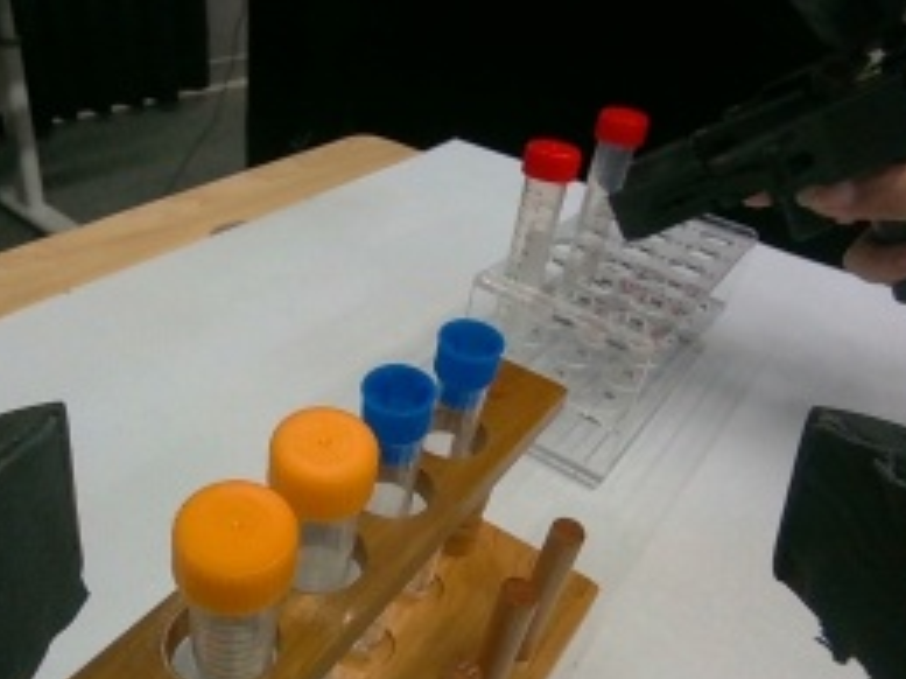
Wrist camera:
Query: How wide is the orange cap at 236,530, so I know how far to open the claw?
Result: 2.0 centimeters
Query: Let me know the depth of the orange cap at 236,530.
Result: 12.4 centimeters
